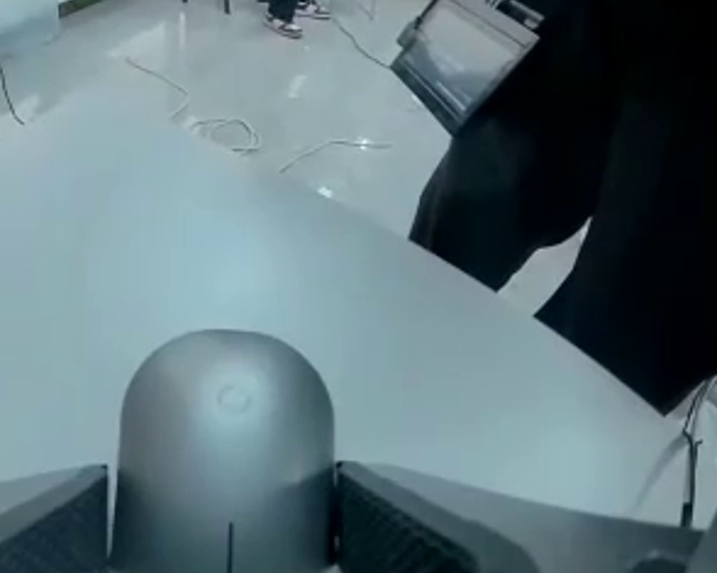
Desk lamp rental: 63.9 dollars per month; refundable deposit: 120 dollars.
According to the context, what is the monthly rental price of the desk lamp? The desk lamp rents for 63.9 dollars per month.
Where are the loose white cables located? On the floor
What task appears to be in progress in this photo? A gripper appears to be grasping or releasing a smooth, rounded object.
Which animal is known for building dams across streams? The beaver
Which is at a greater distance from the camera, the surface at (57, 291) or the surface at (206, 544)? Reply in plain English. The surface at (57, 291), I'd say.
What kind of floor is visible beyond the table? A shiny, light-coloured floor
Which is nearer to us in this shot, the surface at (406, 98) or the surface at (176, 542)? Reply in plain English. The surface at (176, 542) is the nearer one.
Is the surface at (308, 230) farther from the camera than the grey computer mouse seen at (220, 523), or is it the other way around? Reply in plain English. That's the surface at (308, 230).
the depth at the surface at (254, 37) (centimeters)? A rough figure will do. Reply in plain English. Looks like 175 cm.
